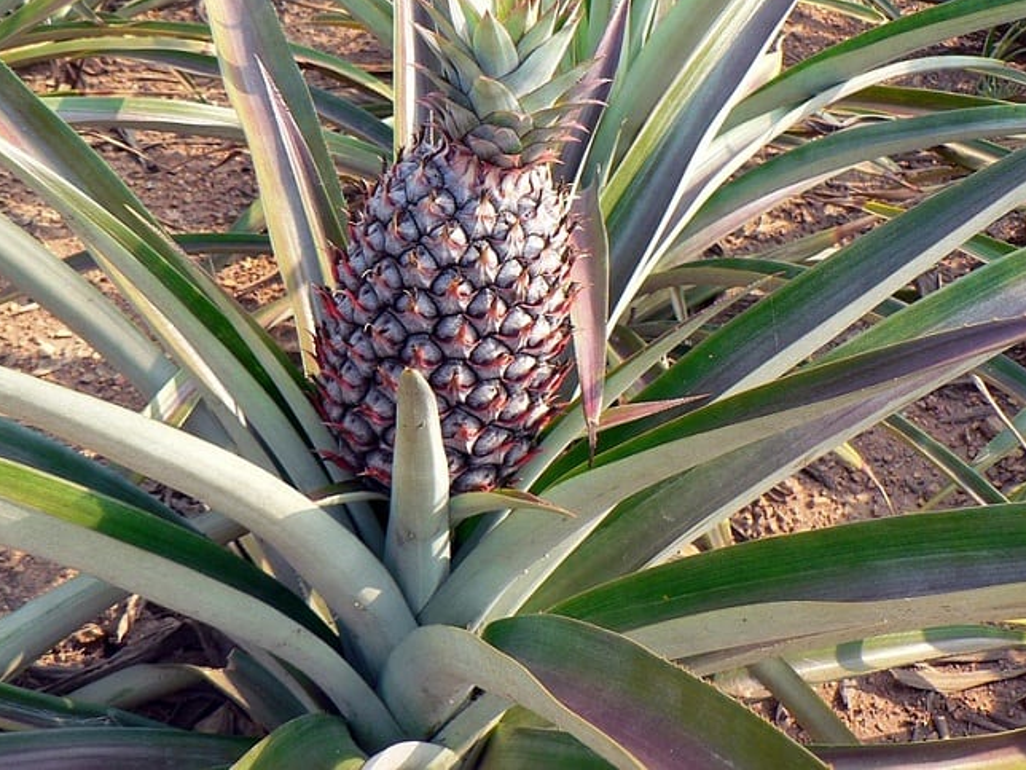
The pineapple crown is how far from the camera?
(A) 555 mm (B) 846 mm
(B) 846 mm
Measure the straight-line distance from the unripe pineapple at (461, 254) to the pineapple crown at (507, 72).
(A) 24 mm (B) 93 mm (C) 48 mm (D) 12 mm
(B) 93 mm
Not the pixel distance, the real one: how far is the leaf with red tinge at (590, 303) from point (980, 577)?
(A) 214 mm (B) 376 mm
(A) 214 mm
Tell me if the unripe pineapple is nearer to the camera than 500 mm.
(A) No (B) Yes
(A) No
